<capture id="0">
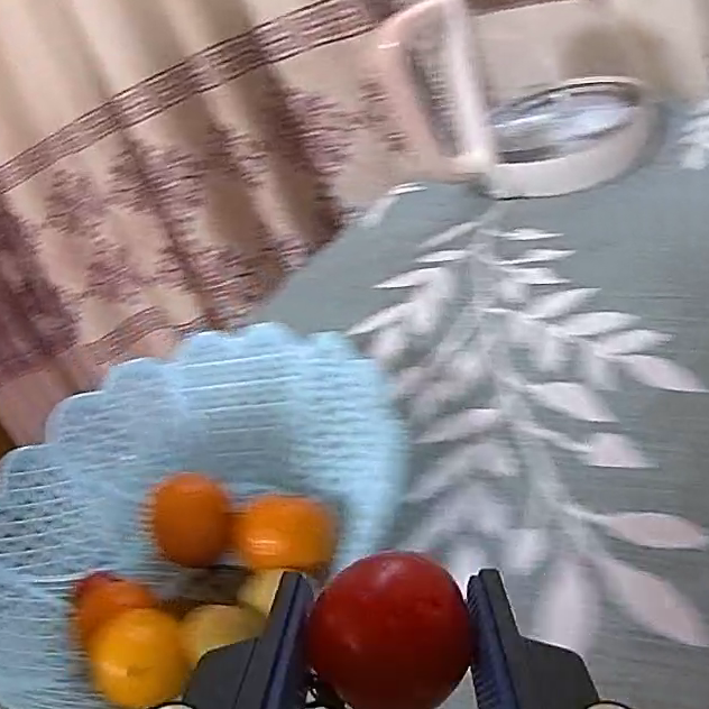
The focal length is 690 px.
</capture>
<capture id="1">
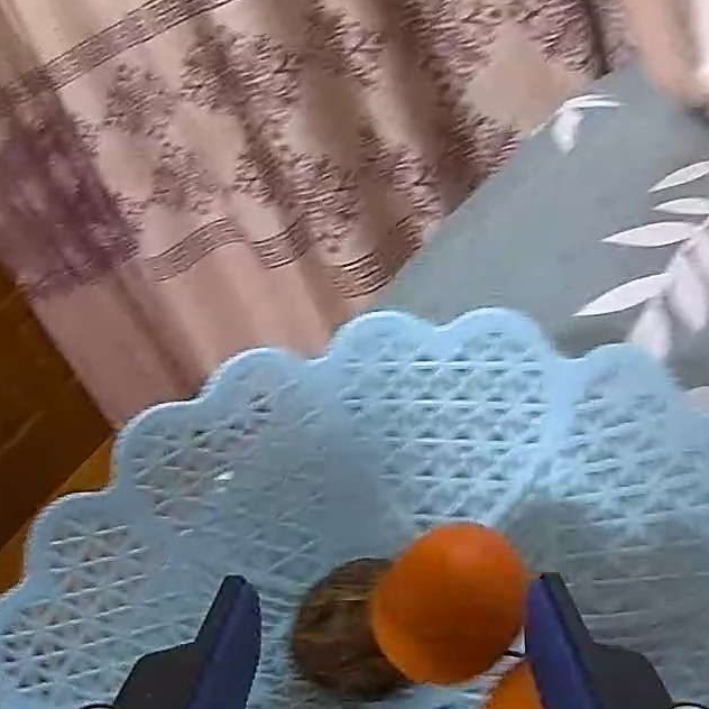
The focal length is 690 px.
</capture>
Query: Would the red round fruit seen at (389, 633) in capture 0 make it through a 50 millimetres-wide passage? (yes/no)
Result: yes
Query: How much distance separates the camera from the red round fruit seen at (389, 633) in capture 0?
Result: 104 millimetres, roughly.
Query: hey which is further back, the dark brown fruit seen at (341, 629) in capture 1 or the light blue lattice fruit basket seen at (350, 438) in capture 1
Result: I'd go with the light blue lattice fruit basket.
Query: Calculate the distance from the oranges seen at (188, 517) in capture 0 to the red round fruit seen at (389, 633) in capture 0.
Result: The distance is about 178 millimetres.
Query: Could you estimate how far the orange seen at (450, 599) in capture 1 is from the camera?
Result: It's about 146 millimetres away.
